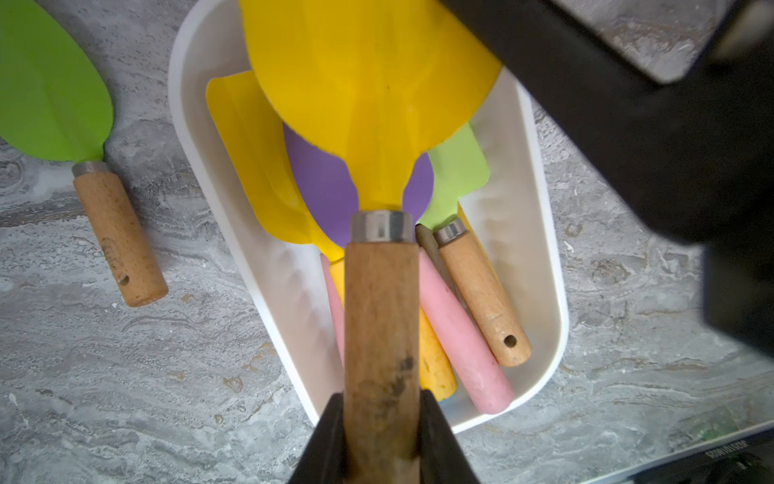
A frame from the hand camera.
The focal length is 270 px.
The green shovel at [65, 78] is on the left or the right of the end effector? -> left
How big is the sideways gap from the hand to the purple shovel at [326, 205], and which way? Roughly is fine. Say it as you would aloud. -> left by twenty-seven millimetres
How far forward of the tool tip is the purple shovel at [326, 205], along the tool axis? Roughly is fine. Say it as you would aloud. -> seventy-two millimetres
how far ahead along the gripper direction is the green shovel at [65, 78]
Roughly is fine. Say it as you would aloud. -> one hundred twenty-three millimetres
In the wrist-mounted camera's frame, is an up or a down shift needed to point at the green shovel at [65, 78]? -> up
